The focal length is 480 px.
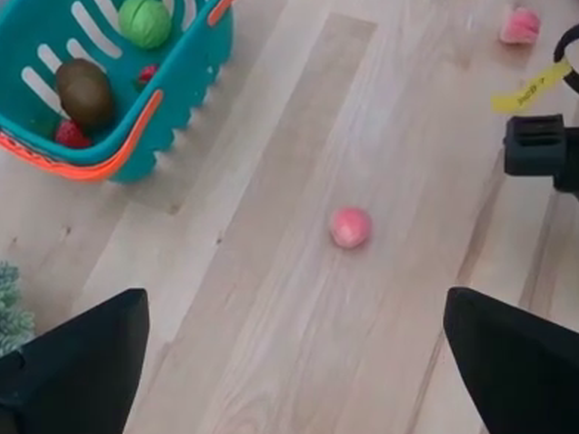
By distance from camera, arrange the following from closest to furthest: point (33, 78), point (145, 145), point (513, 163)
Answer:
point (513, 163), point (145, 145), point (33, 78)

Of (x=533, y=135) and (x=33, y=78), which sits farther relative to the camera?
(x=33, y=78)

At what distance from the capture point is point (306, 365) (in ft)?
1.198

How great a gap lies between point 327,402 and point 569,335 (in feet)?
0.979

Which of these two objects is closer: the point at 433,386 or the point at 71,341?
the point at 71,341

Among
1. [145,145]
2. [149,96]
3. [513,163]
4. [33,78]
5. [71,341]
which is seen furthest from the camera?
[33,78]

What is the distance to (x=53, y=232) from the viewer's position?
0.413 meters

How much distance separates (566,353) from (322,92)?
15.55 inches

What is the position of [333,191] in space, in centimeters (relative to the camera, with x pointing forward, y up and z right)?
(41.2, 2.2, 3.6)

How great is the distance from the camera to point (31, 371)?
0.065m

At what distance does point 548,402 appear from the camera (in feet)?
0.253

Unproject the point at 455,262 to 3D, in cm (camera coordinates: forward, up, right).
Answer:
(38.6, -3.6, 13.0)

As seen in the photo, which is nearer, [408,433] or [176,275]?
[408,433]

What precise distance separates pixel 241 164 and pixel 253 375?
0.180 metres

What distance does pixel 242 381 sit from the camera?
0.363 metres

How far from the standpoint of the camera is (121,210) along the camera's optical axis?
417 mm

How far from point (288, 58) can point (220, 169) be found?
0.129 m

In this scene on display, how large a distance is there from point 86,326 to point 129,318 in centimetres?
1.0

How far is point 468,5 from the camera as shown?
0.469m

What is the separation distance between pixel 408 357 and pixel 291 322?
92 mm

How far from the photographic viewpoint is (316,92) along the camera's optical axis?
446 mm

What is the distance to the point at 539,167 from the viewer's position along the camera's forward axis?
11.91 inches

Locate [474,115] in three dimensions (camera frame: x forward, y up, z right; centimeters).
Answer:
(42.8, 8.8, 16.0)
